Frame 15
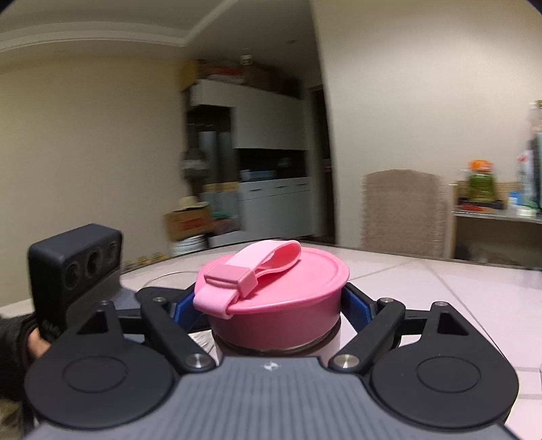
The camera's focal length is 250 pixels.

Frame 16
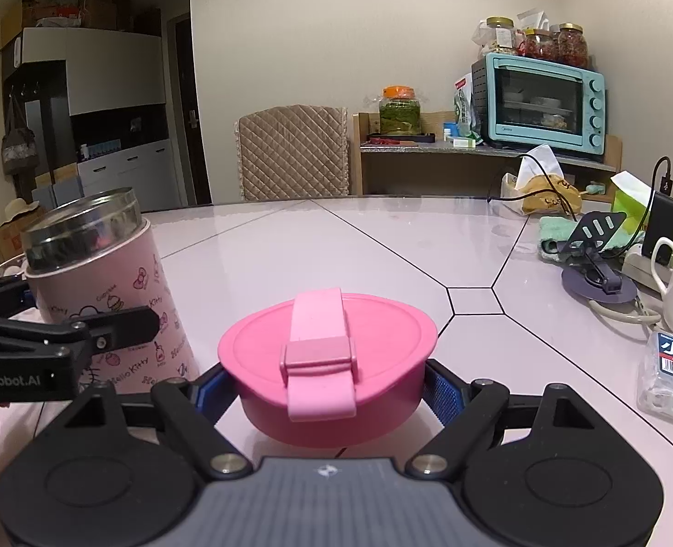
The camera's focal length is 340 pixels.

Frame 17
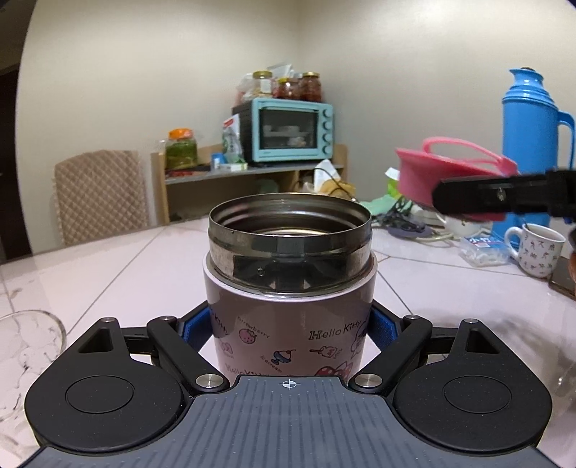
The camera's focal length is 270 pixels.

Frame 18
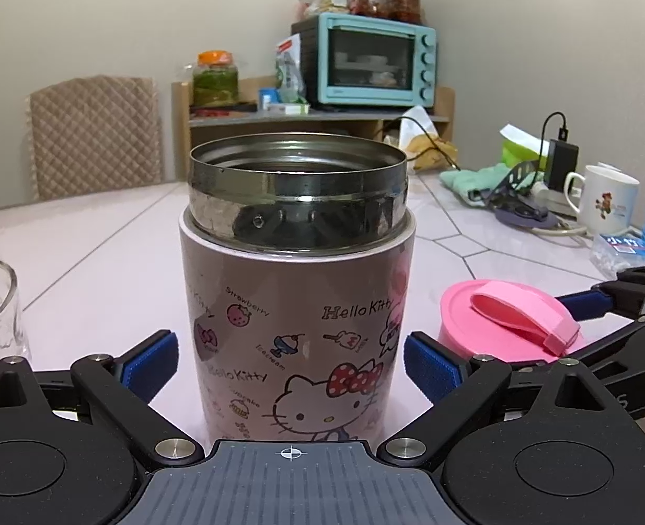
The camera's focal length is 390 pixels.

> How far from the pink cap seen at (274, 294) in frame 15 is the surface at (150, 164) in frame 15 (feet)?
7.8 feet
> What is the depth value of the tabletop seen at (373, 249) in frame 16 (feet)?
1.3 feet
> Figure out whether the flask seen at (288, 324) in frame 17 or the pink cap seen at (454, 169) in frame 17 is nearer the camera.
the flask
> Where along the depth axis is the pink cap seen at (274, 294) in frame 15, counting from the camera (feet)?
0.4 feet
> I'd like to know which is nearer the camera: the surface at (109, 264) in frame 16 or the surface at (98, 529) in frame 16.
the surface at (98, 529) in frame 16
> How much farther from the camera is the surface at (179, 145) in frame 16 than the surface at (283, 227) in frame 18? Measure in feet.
8.9 feet
